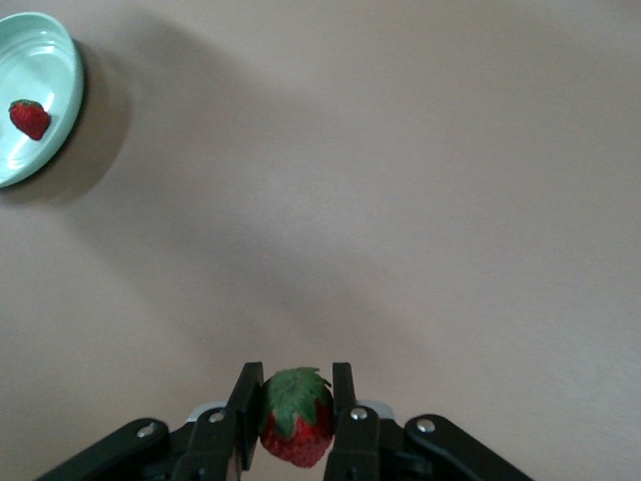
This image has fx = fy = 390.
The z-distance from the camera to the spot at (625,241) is 24.1 centimetres.
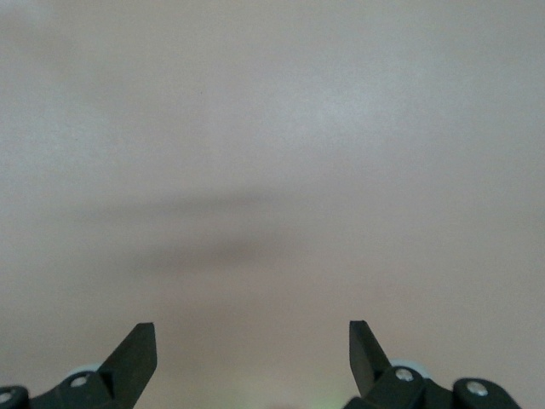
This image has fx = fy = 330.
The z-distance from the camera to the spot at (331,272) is 64.5 centimetres.
